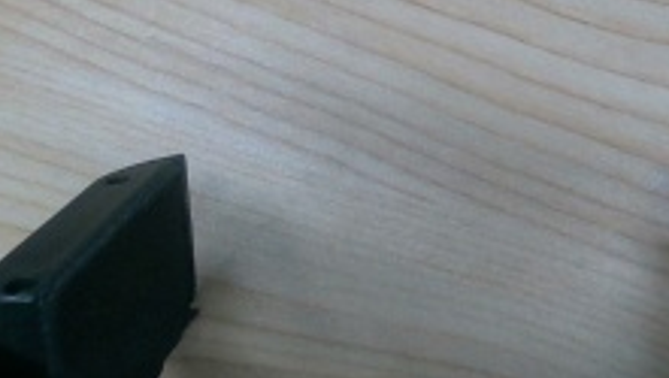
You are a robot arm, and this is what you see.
What is the depth value of pixel [552, 182]? 10.7 cm
Distance of pixel [168, 77] from the lens? 12.3 cm
What's the distance to pixel [358, 61] from the camera position? 12.1 cm
what is distance of pixel [43, 131] to the camera 12.0 cm
